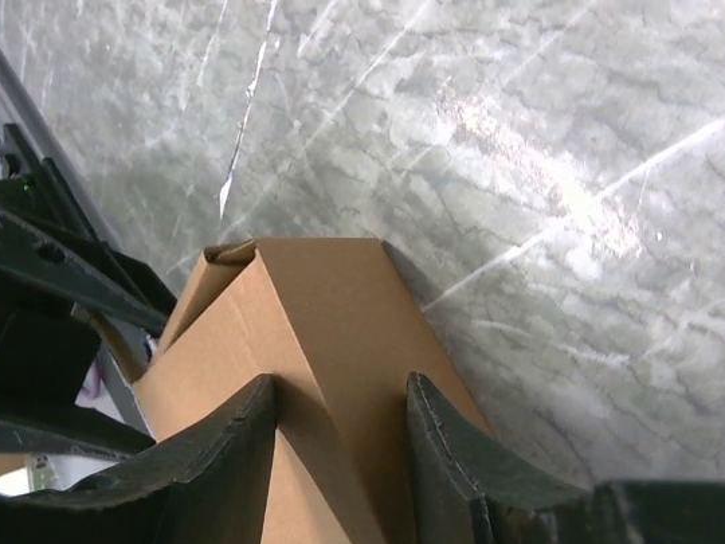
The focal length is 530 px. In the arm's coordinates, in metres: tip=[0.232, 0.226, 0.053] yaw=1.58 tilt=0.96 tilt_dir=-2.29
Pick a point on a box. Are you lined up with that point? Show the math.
Box: pixel (320, 314)
Going straight down, the gripper lands at: (420, 355)
Offset right in the picture: about -0.004 m
Offset up in the picture: about 0.021 m
Picture right, in the arm's axes = (cos(yaw), sin(yaw)) = (cos(1.58), sin(1.58)) = (-0.009, 1.000)
Picture up, in the arm's axes = (-sin(yaw), cos(yaw)) = (-1.000, -0.009)
Move = offset right * picture right + offset up * picture up = -0.004 * (-0.009, 1.000) + 0.021 * (-1.000, -0.009) = (-0.021, -0.004) m
New position = tip + move = (0.232, 0.226) + (-0.021, -0.004) = (0.211, 0.222) m
Length of the move = sqrt((-0.021)^2 + (-0.004)^2) = 0.021 m
Lined up (within 0.02 m)? 0.021 >= 0.02, so no
